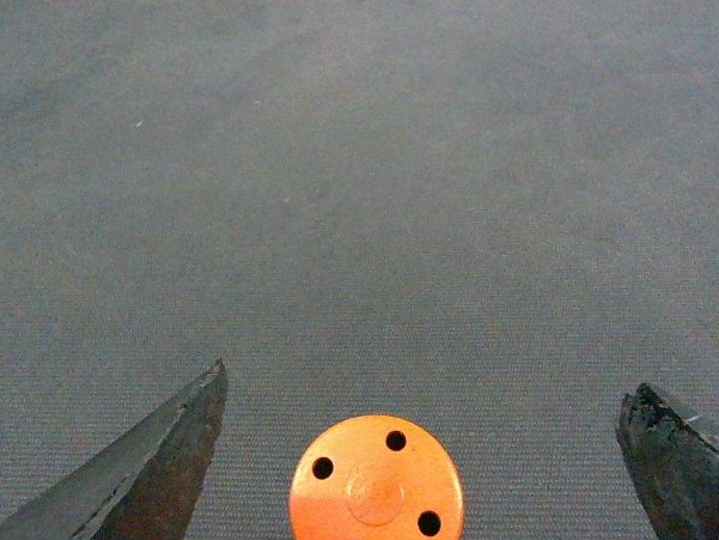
(1) For this image, is point (588, 268) less than 0.4 metres away from the camera? Return a boolean.
Solution: true
(2) Check whether the distance from the camera to point (402, 481) exceeds 0.3 metres. Return a boolean.
Solution: false
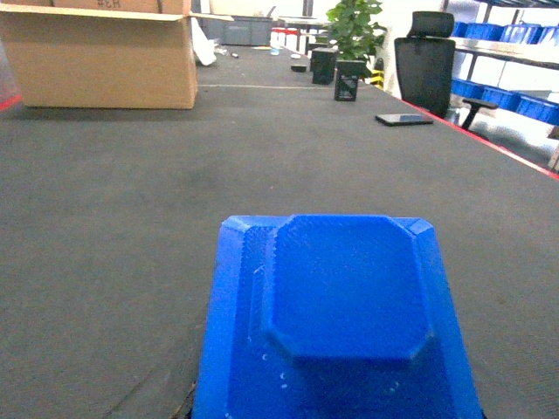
(3) For this image, is point (424, 132) less than 1.6 metres away from the camera? Return a boolean.
Solution: true
(4) Check whether the distance from the camera to point (173, 257) exceeds 0.27 metres. Return a boolean.
Solution: true
